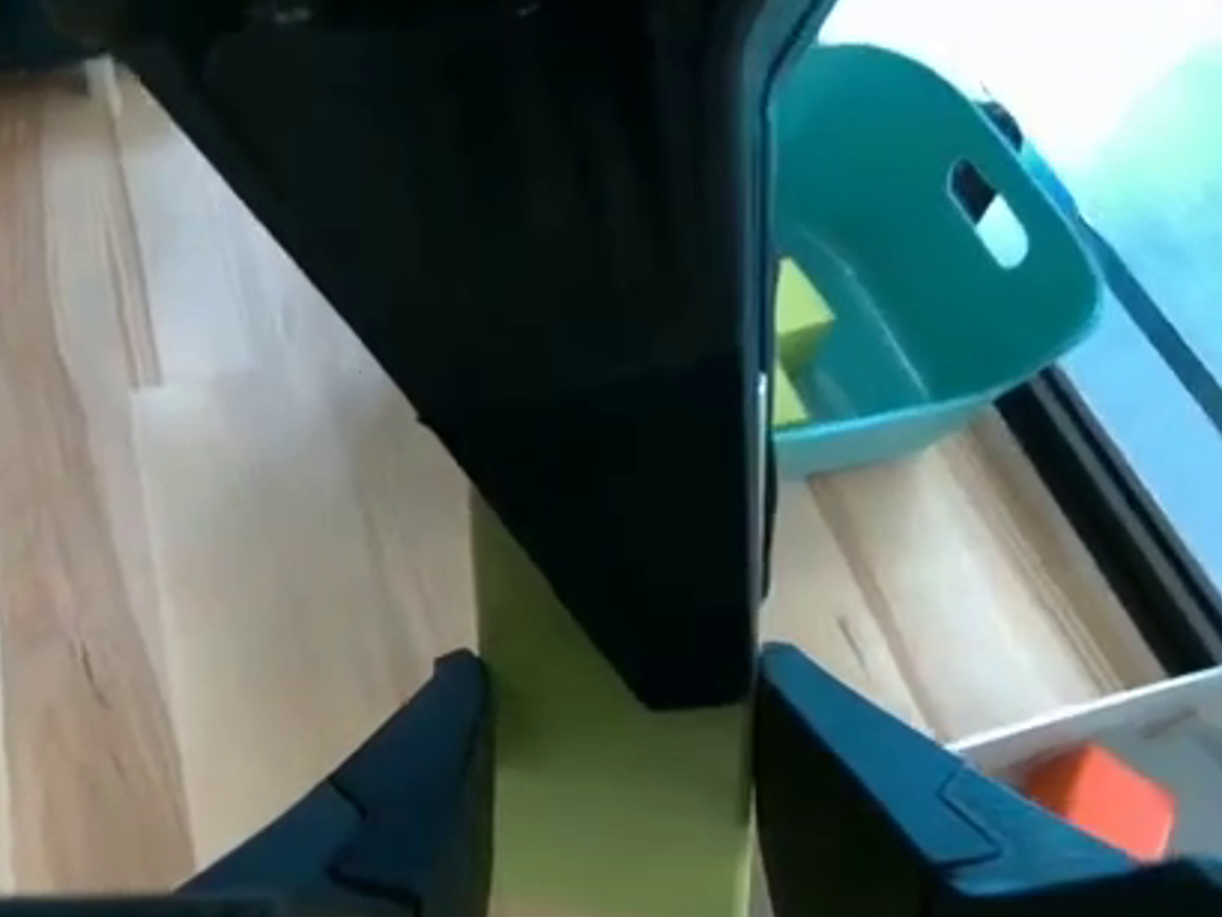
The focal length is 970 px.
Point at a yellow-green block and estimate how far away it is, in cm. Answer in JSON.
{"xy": [808, 315], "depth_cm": 34.3}
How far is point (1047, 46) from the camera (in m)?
2.206
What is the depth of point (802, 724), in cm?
8.5
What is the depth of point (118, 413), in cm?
32.4
